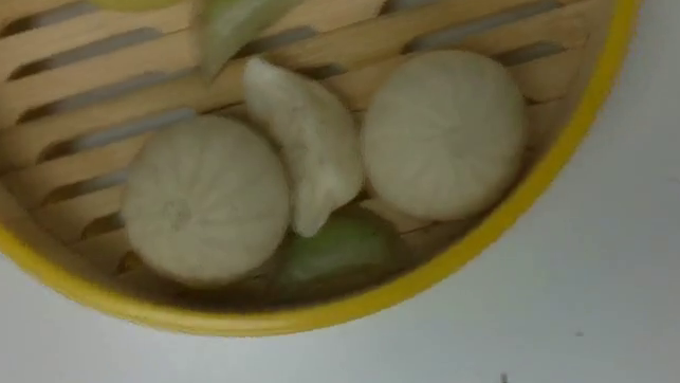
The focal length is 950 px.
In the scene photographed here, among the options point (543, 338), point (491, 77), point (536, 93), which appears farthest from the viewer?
point (543, 338)

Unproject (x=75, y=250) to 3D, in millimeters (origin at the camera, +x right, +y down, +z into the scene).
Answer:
(-89, 20, 319)

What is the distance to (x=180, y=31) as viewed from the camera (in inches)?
12.58

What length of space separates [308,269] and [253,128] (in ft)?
0.17

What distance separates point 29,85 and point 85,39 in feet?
0.08

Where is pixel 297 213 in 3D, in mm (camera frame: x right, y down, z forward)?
(-13, 7, 300)

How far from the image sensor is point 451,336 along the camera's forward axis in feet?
1.12

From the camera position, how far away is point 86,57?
1.063 ft

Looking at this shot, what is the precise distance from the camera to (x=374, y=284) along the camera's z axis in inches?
11.83

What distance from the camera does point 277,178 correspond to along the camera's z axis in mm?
292

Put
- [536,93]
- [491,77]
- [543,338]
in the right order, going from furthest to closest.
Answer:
[543,338] → [536,93] → [491,77]

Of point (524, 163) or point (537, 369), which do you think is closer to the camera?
point (524, 163)

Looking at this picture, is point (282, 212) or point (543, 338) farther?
point (543, 338)

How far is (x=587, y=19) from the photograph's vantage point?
31.1 cm

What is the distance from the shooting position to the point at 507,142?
0.918 ft

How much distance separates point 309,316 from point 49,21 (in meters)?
0.14

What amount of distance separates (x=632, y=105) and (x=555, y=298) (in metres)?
0.07

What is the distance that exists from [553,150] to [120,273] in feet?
0.48

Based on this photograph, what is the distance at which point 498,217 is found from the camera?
10.95 inches

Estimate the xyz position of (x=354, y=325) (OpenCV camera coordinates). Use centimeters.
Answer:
(0.5, 4.8, 34.3)

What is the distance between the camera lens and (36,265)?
286 mm

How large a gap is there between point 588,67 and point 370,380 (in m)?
0.14

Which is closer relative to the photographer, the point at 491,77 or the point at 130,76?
the point at 491,77
